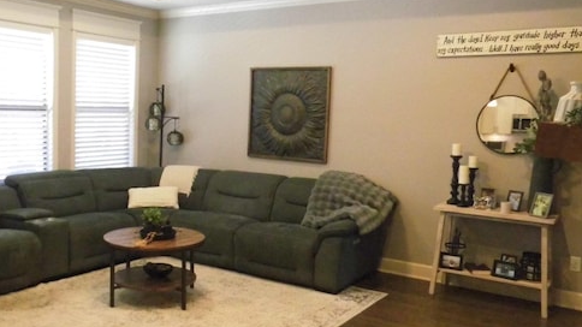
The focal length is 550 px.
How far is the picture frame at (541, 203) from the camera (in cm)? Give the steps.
Edge pixels: (544, 192), (538, 217)
True size ≈ 19.0 cm
Apparent size = √((544 - 538)² + (217 - 192)²) = 26 px
Distance = focal length × true size / apparent size = 550 × 19.0 / 26 = 401.9 cm
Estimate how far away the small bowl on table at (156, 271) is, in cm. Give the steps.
Edge pixels: (142, 268), (173, 269)
True size ≈ 23.2 cm
Apparent size = √((173 - 142)² + (269 - 268)²) = 31 px
Distance = focal length × true size / apparent size = 550 × 23.2 / 31 = 411.6 cm
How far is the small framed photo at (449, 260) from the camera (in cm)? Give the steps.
Edge pixels: (439, 261), (463, 261)
True size ≈ 19.5 cm
Apparent size = 463 - 439 = 24 px
Distance = focal length × true size / apparent size = 550 × 19.5 / 24 = 446.9 cm
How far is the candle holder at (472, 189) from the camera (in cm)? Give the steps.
Edge pixels: (473, 167), (471, 206)
True size ≈ 31.7 cm
Apparent size = √((473 - 471)² + (206 - 167)²) = 39 px
Distance = focal length × true size / apparent size = 550 × 31.7 / 39 = 447.1 cm
